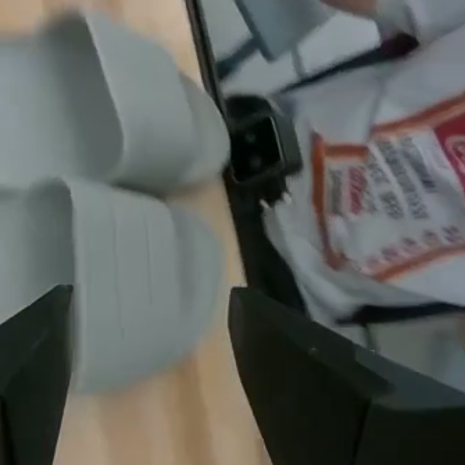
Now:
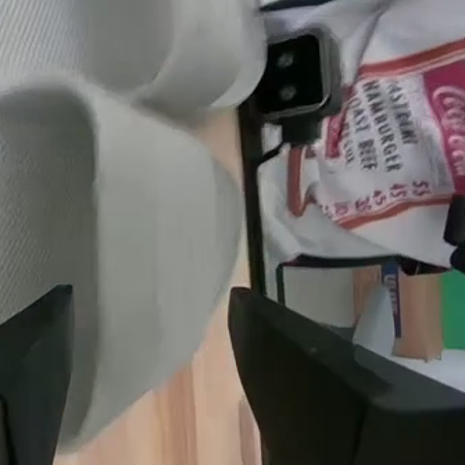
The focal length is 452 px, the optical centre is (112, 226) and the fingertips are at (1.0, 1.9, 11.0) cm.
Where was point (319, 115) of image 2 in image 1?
[282, 177]
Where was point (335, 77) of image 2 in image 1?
[289, 143]
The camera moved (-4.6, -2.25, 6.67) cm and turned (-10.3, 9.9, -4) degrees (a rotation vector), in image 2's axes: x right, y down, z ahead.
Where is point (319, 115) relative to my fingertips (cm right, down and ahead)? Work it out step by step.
In image 1: (282, 177)
Lens distortion: small
With the camera's turn undone = (282, 177) rotated by (10.3, -9.9, 4) degrees = (207, 106)
Shift in x = 207 - 319 = -112 px
Pixels from centre = 207 - 112 = 95 px
Depth = (focal length * move right - pixels from centre * move ahead) / shift = (452 * (-4.6) - 95 * 6.67) / (-112) = (-2079.2 - 633.65) / (-112) = -2712.85 / (-112) = 24.2 cm
Right of the camera = (x - centre x) * depth / focal length = (319 - 112) * 24.2 / 452 = 11.1 cm
Down from the camera = (y - centre y) * depth / focal length = (115 - 226) * 24.2 / 452 = -5.9 cm
From the fingertips = (right, down, depth) - fingertips = (11.1, -5.9, 24.2) - (1.0, 1.9, 11.0) = (10.1, -7.8, 13.2) cm
Would the fingertips close on that exact spot? no
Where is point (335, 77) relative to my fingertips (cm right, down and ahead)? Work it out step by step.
In image 1: (289, 143)
Lens distortion: small
With the camera's turn undone = (289, 143) rotated by (10.3, -9.9, 4) degrees = (218, 72)
Shift in x = 218 - 335 = -117 px
Pixels from centre = 218 - 112 = 106 px
Depth = (focal length * move right - pixels from centre * move ahead) / shift = (452 * (-4.6) - 106 * 6.67) / (-117) = (-2079.2 - 707.02) / (-117) = -2786.22 / (-117) = 23.8 cm
Right of the camera: about 11.9 cm
Down from the camera: about -8.0 cm
From the fingertips = (right, down, depth) - fingertips = (11.9, -8.0, 23.8) - (1.0, 1.9, 11.0) = (10.9, -9.9, 12.8) cm
Would the fingertips close on that exact spot? no
